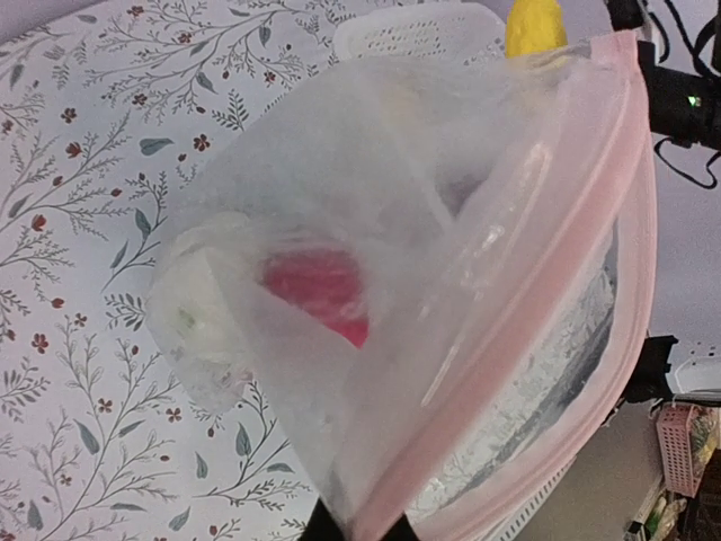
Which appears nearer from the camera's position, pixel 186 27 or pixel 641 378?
pixel 186 27

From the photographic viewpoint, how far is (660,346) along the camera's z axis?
0.405 meters

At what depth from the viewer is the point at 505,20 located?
0.534 metres

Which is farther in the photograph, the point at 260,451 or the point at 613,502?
the point at 613,502

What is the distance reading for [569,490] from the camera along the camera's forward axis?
0.474 metres

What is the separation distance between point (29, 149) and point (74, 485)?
1.014ft

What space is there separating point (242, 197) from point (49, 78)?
0.254 metres

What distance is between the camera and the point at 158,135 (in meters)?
0.314

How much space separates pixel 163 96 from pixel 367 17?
0.690 ft

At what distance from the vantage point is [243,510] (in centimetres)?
29.7

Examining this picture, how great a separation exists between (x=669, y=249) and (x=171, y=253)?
2.412ft

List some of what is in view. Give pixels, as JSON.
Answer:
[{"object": "zipper", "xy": [569, 254]}]

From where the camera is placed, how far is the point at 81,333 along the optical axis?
26.6 centimetres

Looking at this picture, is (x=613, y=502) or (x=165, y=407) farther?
(x=613, y=502)

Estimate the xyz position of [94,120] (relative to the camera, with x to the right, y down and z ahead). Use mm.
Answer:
(-250, -138, 289)

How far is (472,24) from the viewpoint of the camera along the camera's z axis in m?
0.406

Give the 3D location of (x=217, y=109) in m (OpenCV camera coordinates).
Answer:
(-0.137, -0.154, 0.342)

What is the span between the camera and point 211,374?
305 mm
